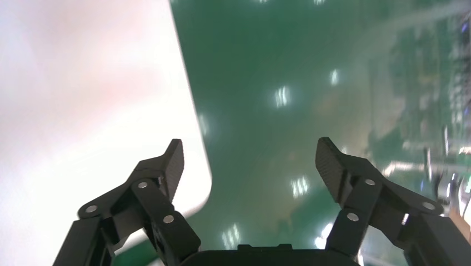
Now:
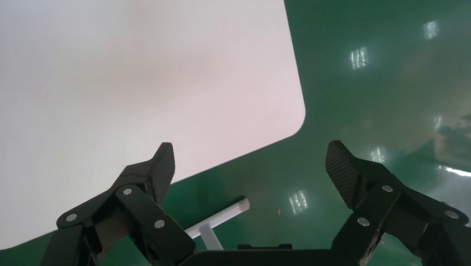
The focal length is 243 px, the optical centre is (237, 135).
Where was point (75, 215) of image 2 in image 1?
on the gripper
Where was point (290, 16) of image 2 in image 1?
[196, 89]
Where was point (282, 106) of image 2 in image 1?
[188, 183]
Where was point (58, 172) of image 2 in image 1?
out of view
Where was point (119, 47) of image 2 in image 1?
out of view
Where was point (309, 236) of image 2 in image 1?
out of view
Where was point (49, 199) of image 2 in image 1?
out of view
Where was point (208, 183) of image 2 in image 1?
out of view
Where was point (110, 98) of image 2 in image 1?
out of view
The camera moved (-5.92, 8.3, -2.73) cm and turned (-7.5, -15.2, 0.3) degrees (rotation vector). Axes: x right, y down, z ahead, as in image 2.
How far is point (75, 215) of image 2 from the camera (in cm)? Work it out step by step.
Same point in image 1: it moves with the camera, so can't triangulate
Estimated depth ≈ 8.7 cm
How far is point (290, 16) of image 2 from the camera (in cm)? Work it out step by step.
Same point in image 1: (196, 89)
Lens distortion: small
Corrected for the turn = (196, 89) rotated by (7.5, 15.2, -0.3) degrees = (260, 56)
Shift in y = 56 − 16 = 40 px
Pixels from centre = 56 − 135 = -79 px
Depth = (focal length × move down − pixels from centre × move ahead) ÷ shift = (243 × 8.3 − (-79) × (-2.73)) ÷ 40 = (2016.9 − 215.67) ÷ 40 = 1801.23 ÷ 40 = 45.0 cm
